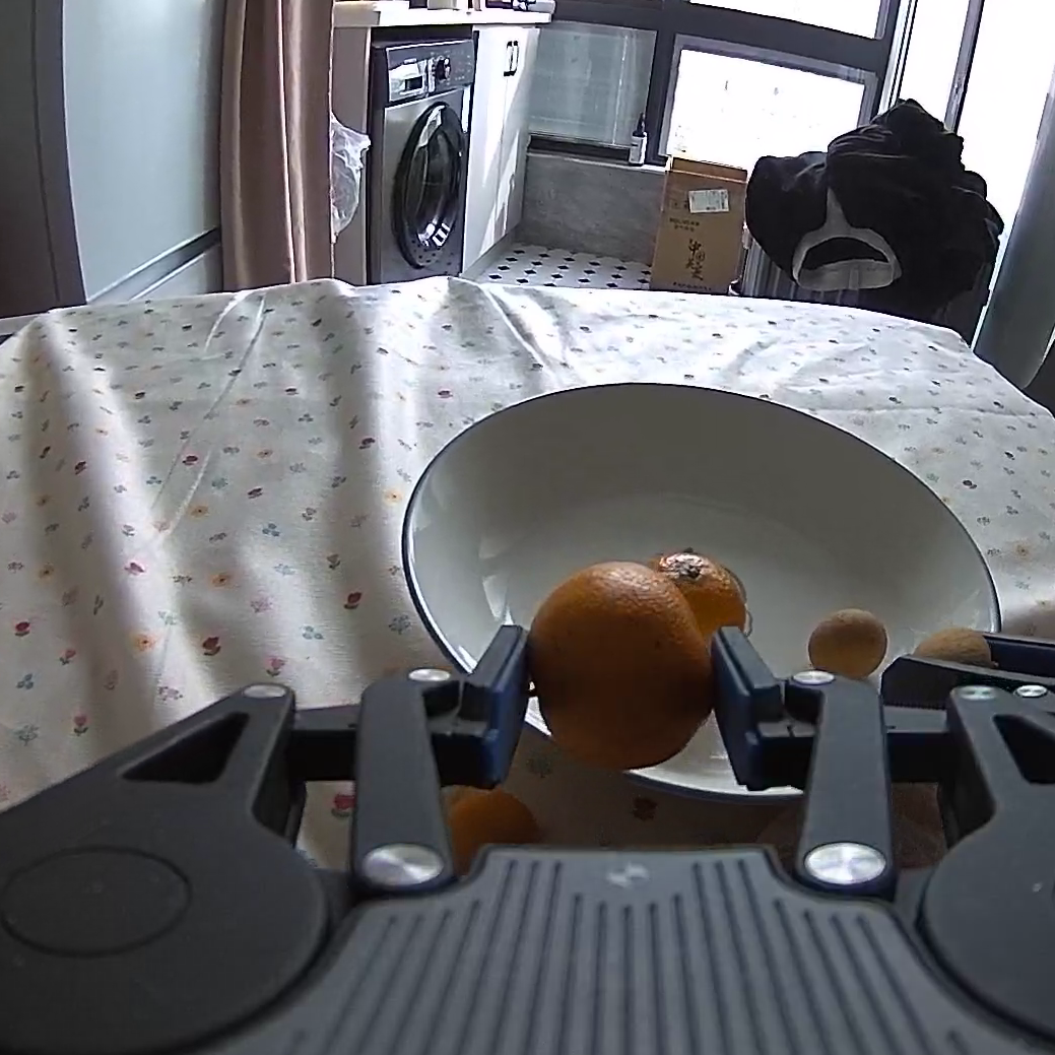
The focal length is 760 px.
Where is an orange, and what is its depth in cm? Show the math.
Location: (621, 663)
Opposite edges: (603, 563), (637, 767)
Apparent size = sqrt((637 - 603)^2 + (767 - 563)^2) = 207 px
Actual size: about 3.8 cm
Distance from the camera = focal length * actual size / apparent size = 760 * 3.8 / 207 = 14.0 cm
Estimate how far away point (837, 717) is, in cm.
8.7
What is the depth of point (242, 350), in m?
0.392
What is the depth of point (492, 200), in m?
2.370
